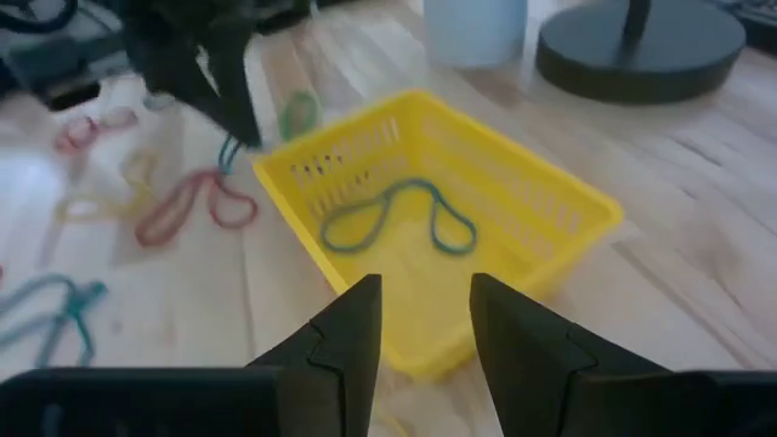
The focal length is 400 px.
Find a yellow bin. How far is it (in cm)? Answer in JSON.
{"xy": [540, 214], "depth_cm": 19.0}
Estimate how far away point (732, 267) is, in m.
0.198
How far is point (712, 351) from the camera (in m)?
0.172
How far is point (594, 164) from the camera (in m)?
0.265
